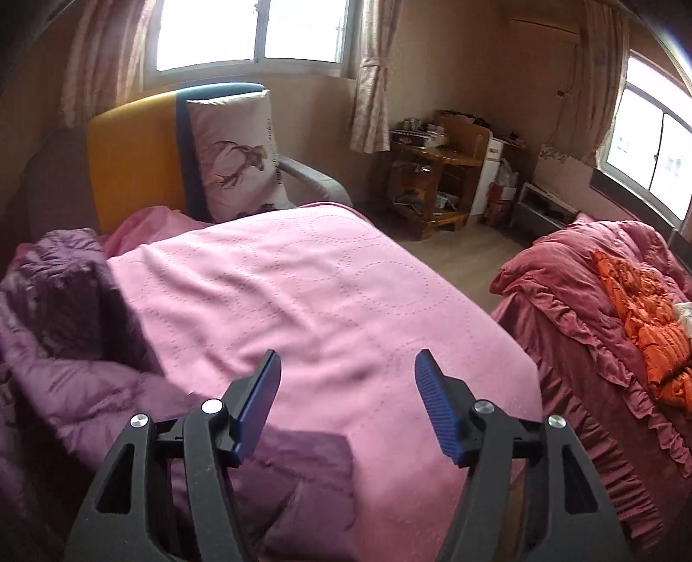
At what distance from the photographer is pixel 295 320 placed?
29.1 centimetres

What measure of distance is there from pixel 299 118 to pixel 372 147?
444mm

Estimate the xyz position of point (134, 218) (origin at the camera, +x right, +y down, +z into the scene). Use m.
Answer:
(-0.754, -0.254, 0.707)

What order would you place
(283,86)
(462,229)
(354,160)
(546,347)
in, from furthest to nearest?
1. (462,229)
2. (354,160)
3. (283,86)
4. (546,347)

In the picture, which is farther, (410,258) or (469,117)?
(469,117)

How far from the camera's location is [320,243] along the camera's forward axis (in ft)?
1.365

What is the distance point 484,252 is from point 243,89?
1.749m

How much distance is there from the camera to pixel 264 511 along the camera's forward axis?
0.437 feet

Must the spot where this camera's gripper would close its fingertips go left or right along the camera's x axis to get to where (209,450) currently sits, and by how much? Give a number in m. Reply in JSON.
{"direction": "left", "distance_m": 0.037}

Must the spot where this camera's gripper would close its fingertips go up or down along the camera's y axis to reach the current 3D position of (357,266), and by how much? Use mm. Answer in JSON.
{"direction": "up", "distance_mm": 70}

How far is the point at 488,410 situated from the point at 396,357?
19.7 centimetres

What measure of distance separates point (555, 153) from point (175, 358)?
288.5cm

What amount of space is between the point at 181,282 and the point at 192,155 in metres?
0.775

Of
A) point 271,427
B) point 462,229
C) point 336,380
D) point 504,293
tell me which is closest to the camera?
point 271,427

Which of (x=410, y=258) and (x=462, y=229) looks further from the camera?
(x=462, y=229)

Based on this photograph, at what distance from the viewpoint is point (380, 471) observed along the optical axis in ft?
0.562

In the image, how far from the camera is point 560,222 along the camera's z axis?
1703 mm

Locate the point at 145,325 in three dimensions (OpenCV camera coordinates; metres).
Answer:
(-0.244, 0.043, 0.258)

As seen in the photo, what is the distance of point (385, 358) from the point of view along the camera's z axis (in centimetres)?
26.3

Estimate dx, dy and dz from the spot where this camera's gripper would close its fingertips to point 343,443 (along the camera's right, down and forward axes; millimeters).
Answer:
(-3, 86, 60)

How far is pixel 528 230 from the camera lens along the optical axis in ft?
6.359

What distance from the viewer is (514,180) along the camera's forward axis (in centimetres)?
189.6

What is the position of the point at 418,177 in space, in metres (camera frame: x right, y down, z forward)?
(0.469, -0.725, 1.582)

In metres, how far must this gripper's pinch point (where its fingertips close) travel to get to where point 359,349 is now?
0.143

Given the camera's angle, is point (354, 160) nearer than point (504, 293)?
No

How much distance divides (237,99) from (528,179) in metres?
2.562

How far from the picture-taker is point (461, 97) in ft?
5.756
